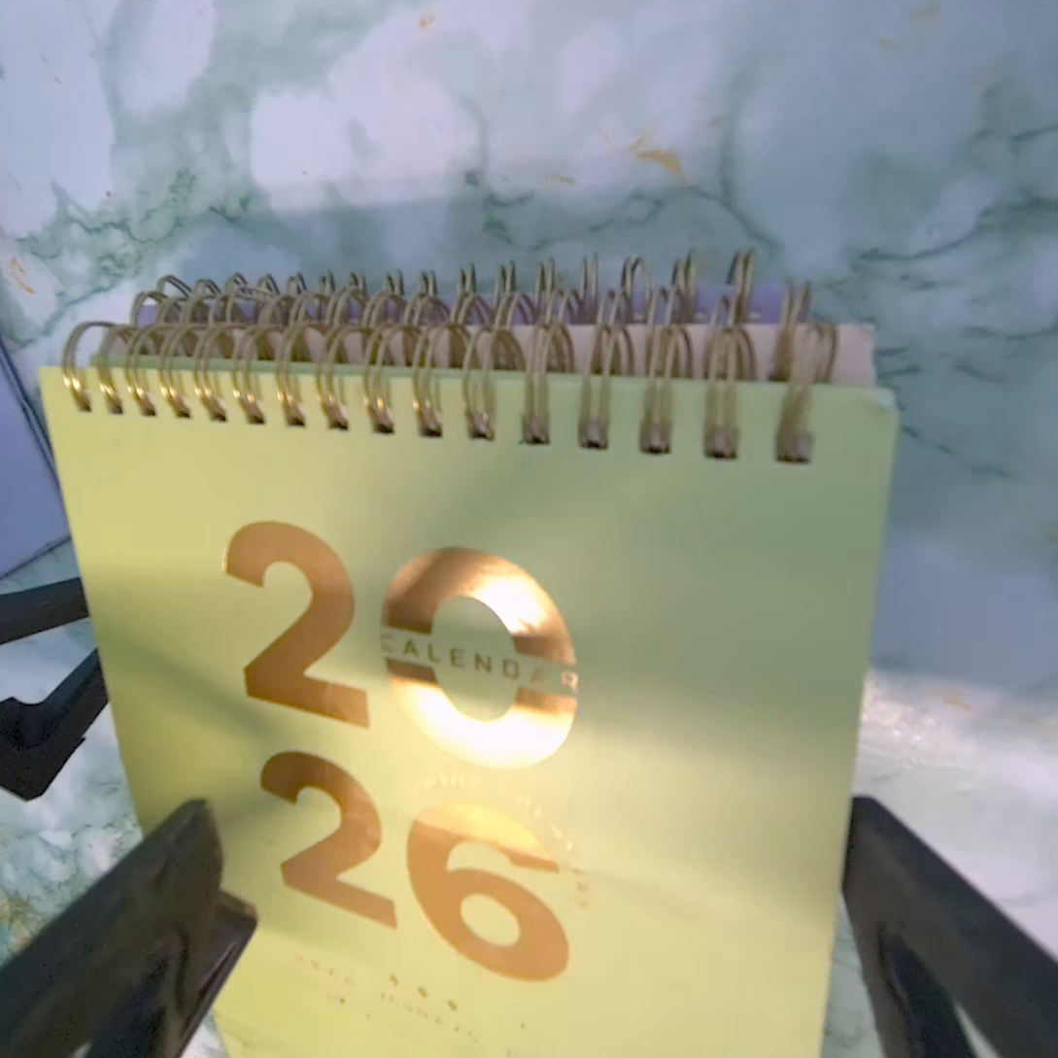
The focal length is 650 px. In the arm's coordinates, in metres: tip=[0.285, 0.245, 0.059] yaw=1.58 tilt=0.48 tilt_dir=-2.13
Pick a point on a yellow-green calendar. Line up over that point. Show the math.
Yellow-green calendar: pixel (477, 544)
Going straight down, the gripper lands at: (540, 789)
Gap right in the picture ≈ -0.010 m
Gap up in the picture ≈ 0.038 m
Picture right, in the arm's axes = (cos(yaw), sin(yaw)) = (cos(1.58), sin(1.58)) = (-0.009, 1.000)
Picture up, in the arm's axes = (-sin(yaw), cos(yaw)) = (-1.000, -0.009)
Move = gap right * picture right + gap up * picture up = -0.010 * (-0.009, 1.000) + 0.038 * (-1.000, -0.009) = (-0.038, -0.010) m
Target = tip + move = (0.285, 0.245) + (-0.038, -0.010) = (0.247, 0.235) m
Length of the move = sqrt((-0.038)^2 + (-0.010)^2) = 0.039 m
Already lined up (within 0.02 m)? 0.039 >= 0.02, so no
